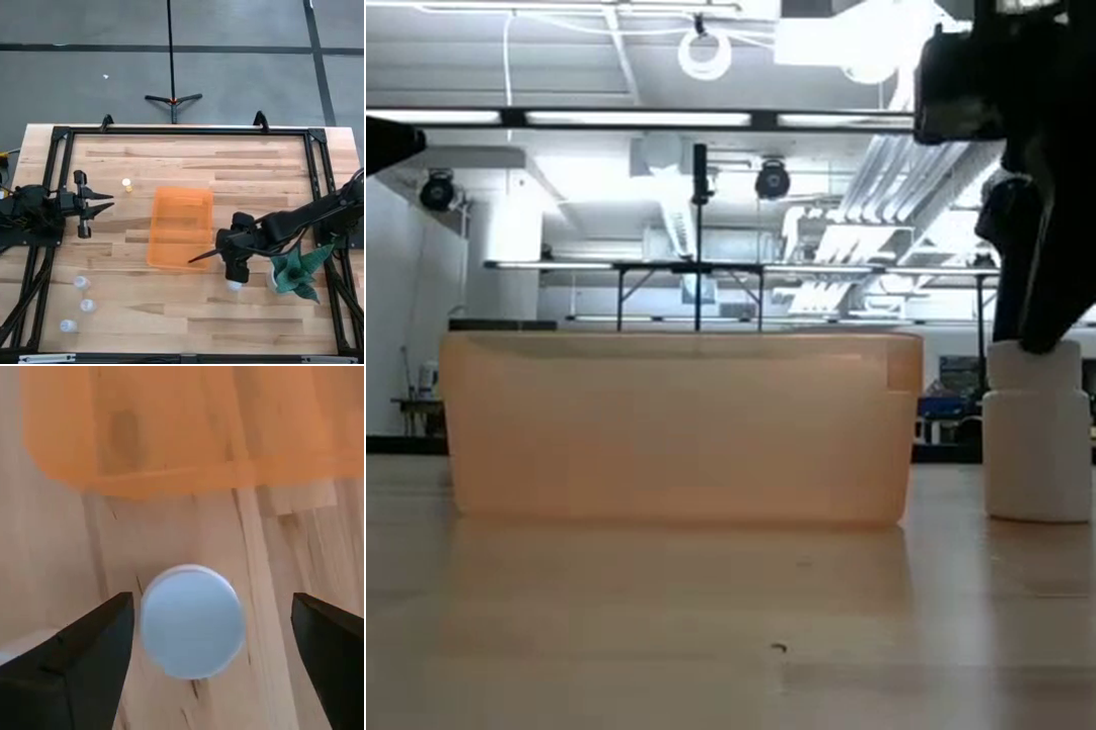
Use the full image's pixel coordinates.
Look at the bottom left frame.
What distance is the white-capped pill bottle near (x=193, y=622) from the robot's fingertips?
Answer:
I'd put it at 10 mm.
